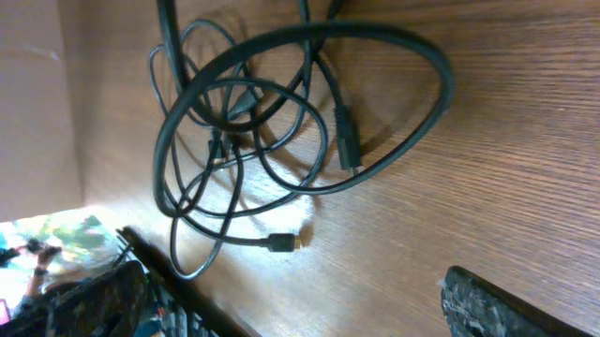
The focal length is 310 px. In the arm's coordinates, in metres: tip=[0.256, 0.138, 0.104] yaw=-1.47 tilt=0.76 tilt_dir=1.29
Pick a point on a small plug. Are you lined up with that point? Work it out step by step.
Small plug: pixel (284, 242)
Spot straight below the gripper: (429, 201)
Error right in the picture ~ -0.111 m
Error up in the picture ~ -0.056 m
Picture right, in the arm's axes = (cos(yaw), sin(yaw)) = (cos(-1.47), sin(-1.47)) = (0.101, -0.995)
Picture up, in the arm's axes = (-sin(yaw), cos(yaw)) = (0.995, 0.101)
Move = error right * picture right + error up * picture up = -0.111 * (0.101, -0.995) + (-0.056) * (0.995, 0.101) = (-0.067, 0.105) m
Goal = tip + move = (0.256, 0.138) + (-0.067, 0.105) = (0.189, 0.243) m
Length of the move = sqrt((-0.067)**2 + 0.105**2) = 0.125 m
Lined up (within 0.02 m)? 0.125 >= 0.02, so no
